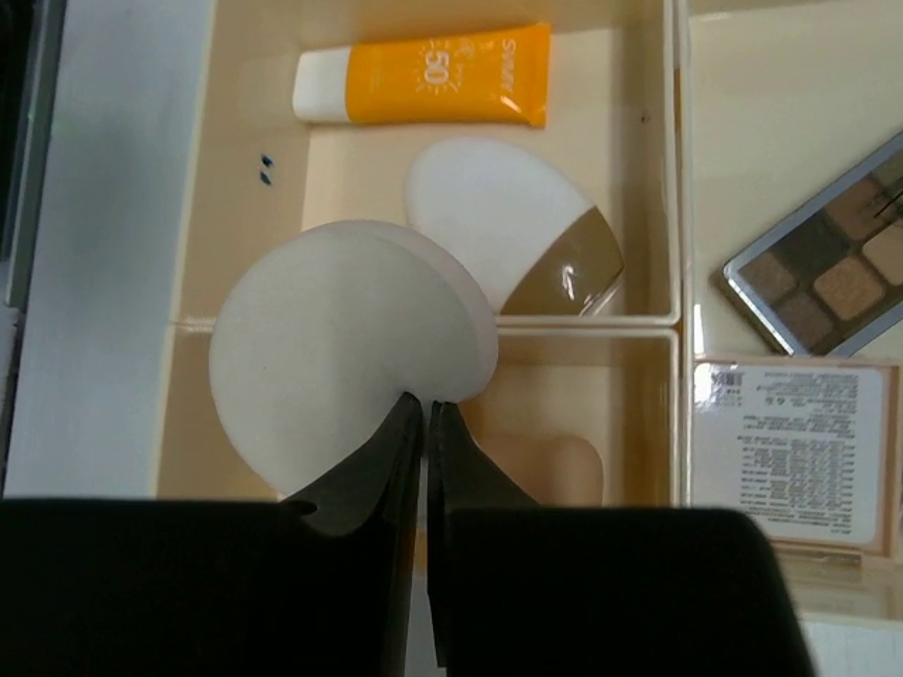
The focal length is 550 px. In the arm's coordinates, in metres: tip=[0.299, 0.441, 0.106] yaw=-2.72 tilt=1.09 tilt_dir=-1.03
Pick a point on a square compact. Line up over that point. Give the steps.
Square compact: pixel (816, 282)
Going straight down, the gripper lands at: (481, 423)
Offset right in the image: about 0.125 m
Offset up in the image: about 0.049 m
Image right, in the arm's axes = (cos(yaw), sin(yaw)) = (cos(-2.72), sin(-2.72)) = (-0.912, -0.409)
Image up, in the arm's axes = (-sin(yaw), cos(yaw)) = (0.409, -0.912)
Move = offset right * image right + offset up * image up = 0.125 * (-0.912, -0.409) + 0.049 * (0.409, -0.912) = (-0.094, -0.096) m
Target = tip + move = (0.299, 0.441) + (-0.094, -0.096) = (0.205, 0.345) m
Distance to move = sqrt((-0.094)^2 + (-0.096)^2) = 0.134 m
Lined up before moving (within 0.02 m)? 0.134 >= 0.02, so no
